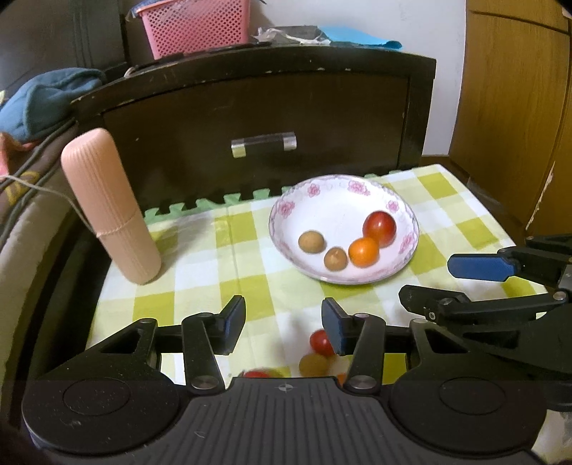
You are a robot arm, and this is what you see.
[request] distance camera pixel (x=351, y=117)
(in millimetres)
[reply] 355
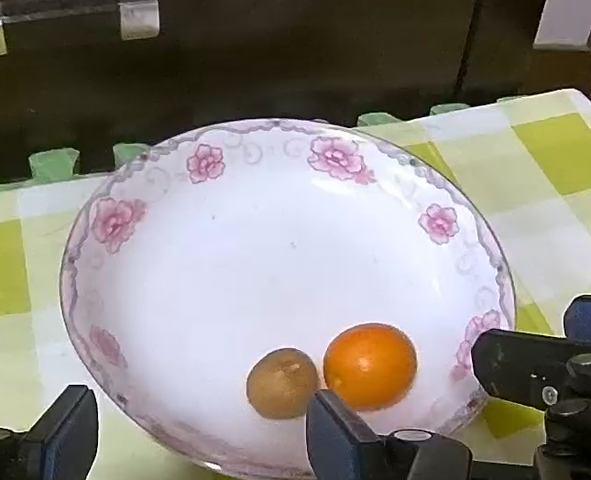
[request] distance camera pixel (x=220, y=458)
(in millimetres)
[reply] 216
